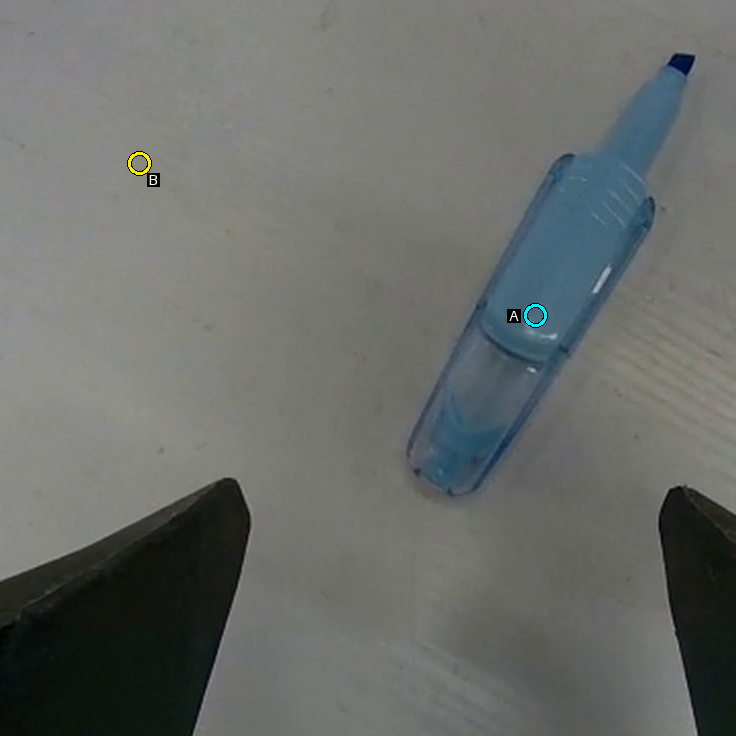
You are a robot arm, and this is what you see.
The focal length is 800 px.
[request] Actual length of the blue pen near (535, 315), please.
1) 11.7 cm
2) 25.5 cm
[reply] 1
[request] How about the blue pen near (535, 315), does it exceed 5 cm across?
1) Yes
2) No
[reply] 2
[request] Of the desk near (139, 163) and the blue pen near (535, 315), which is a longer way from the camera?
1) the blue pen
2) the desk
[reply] 2
